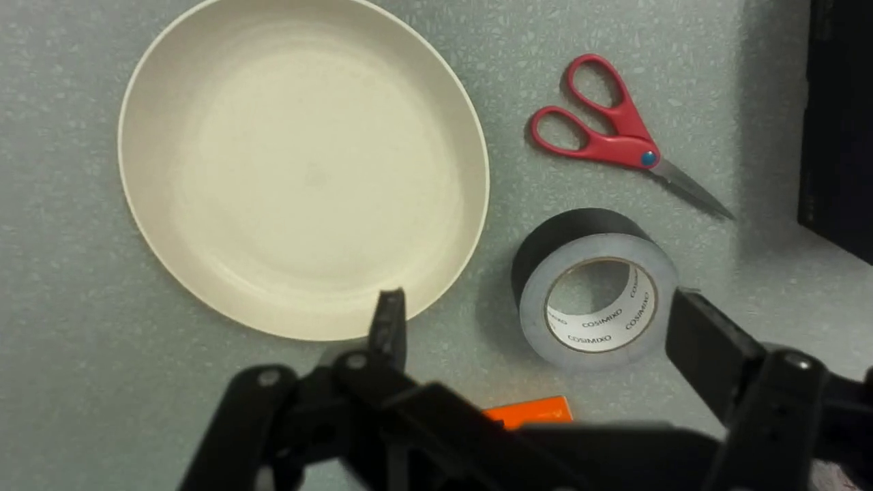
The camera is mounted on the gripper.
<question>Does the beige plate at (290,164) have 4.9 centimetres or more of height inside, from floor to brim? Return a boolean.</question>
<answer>false</answer>
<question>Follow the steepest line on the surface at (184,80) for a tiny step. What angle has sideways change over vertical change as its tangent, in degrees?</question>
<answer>62 deg</answer>
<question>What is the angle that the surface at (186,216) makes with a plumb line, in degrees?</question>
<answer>65 deg</answer>
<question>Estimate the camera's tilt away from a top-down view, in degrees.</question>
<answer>25 deg</answer>
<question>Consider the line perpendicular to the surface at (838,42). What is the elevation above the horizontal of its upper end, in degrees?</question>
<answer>4 deg</answer>
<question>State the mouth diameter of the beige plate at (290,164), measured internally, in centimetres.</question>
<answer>23.7 centimetres</answer>
